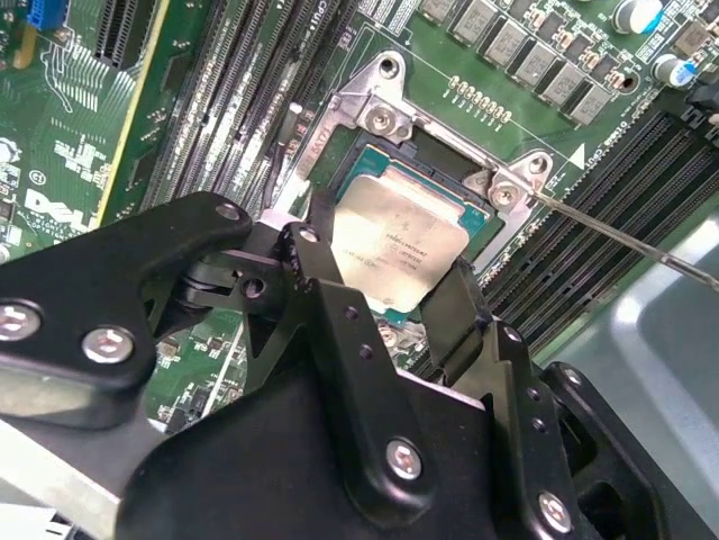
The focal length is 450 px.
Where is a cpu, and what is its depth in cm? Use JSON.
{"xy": [399, 243], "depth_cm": 14.3}
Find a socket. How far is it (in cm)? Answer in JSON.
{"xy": [381, 111], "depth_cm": 13.0}
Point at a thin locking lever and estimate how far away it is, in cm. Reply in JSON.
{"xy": [630, 243], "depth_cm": 15.5}
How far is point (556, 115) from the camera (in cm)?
13.4
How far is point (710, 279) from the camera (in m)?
0.145
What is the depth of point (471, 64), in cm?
12.7
